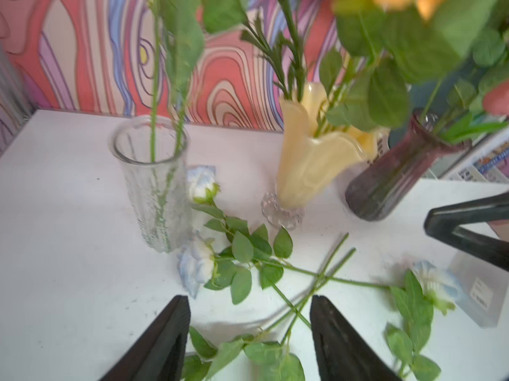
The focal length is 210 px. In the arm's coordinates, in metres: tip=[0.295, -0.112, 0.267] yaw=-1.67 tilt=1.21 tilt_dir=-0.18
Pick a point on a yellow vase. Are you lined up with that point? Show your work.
Yellow vase: pixel (312, 165)
Where the gripper would land if lowered straight down: (207, 362)
Gap right in the picture ~ 0.104 m
Gap up in the picture ~ 0.187 m
Picture right, in the arm's axes = (cos(yaw), sin(yaw)) = (cos(-1.67), sin(-1.67)) = (-0.099, -0.995)
Picture up, in the arm's axes = (-sin(yaw), cos(yaw)) = (0.995, -0.099)
Move = gap right * picture right + gap up * picture up = 0.104 * (-0.099, -0.995) + 0.187 * (0.995, -0.099) = (0.176, -0.122) m
Goal = tip + move = (0.295, -0.112) + (0.176, -0.122) = (0.471, -0.234) m
Length of the move = sqrt(0.176**2 + (-0.122)**2) = 0.214 m
Lined up (within 0.02 m)? 0.214 >= 0.02, so no
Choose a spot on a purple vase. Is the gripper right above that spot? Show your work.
Purple vase: pixel (384, 184)
Where the gripper would land if lowered straight down: (207, 362)
Gap right in the picture ~ 0.313 m
Gap up in the picture ~ 0.263 m
Picture right, in the arm's axes = (cos(yaw), sin(yaw)) = (cos(-1.67), sin(-1.67)) = (-0.099, -0.995)
Picture up, in the arm's axes = (-sin(yaw), cos(yaw)) = (0.995, -0.099)
Move = gap right * picture right + gap up * picture up = 0.313 * (-0.099, -0.995) + 0.263 * (0.995, -0.099) = (0.231, -0.337) m
Goal = tip + move = (0.295, -0.112) + (0.231, -0.337) = (0.526, -0.449) m
Length of the move = sqrt(0.231**2 + (-0.337)**2) = 0.409 m
Lined up (within 0.02 m)? 0.409 >= 0.02, so no
